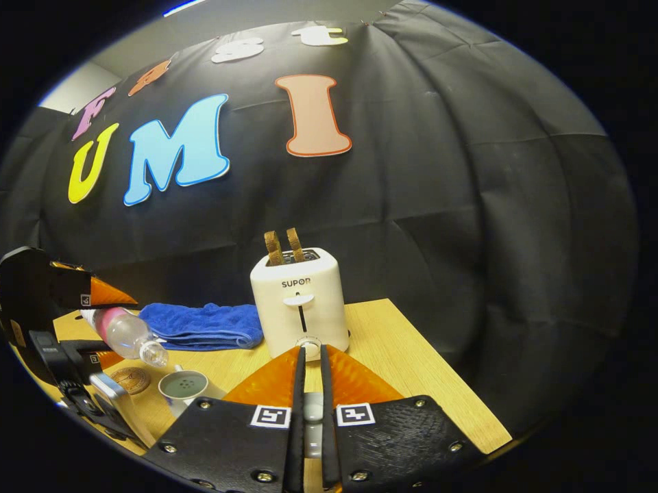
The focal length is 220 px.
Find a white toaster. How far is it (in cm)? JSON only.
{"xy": [295, 286], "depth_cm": 26.5}
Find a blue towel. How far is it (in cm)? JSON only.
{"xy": [213, 327], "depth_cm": 37.0}
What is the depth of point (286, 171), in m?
0.471
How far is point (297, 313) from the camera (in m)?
0.271
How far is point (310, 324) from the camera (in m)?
0.275
